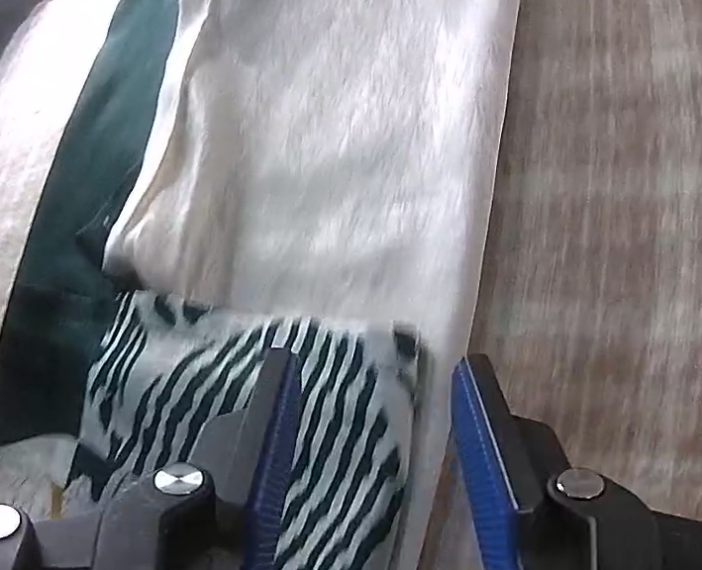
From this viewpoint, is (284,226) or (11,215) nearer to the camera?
(284,226)

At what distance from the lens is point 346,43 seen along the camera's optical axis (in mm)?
232

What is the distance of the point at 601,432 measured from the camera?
0.14 m

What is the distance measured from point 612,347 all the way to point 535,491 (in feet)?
0.24

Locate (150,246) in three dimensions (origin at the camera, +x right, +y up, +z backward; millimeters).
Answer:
(-75, 13, -218)

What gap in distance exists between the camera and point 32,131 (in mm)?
402

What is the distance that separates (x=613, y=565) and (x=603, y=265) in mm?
102

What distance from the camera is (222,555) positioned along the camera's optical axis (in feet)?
0.25

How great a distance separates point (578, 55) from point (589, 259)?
0.07 meters

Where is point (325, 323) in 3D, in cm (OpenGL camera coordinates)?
(-0.8, -1.2, -18.4)

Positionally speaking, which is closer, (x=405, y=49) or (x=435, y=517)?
(x=435, y=517)

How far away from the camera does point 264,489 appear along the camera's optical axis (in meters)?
0.09

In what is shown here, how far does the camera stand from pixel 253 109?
242mm

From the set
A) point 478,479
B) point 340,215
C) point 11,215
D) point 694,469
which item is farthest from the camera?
point 11,215

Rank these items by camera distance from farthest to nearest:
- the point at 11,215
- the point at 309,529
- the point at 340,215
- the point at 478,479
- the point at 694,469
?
1. the point at 11,215
2. the point at 340,215
3. the point at 309,529
4. the point at 694,469
5. the point at 478,479

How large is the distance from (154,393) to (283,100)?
0.413 feet

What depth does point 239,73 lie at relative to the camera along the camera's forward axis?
0.25 metres

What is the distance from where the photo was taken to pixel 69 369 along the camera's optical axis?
0.813 feet

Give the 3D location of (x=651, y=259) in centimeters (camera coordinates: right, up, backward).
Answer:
(7.9, 0.5, -14.5)

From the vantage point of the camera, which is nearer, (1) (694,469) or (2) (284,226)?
(1) (694,469)

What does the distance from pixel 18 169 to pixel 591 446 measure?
0.42 metres

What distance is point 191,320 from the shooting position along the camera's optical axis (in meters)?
0.20

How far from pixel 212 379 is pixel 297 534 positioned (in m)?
0.06
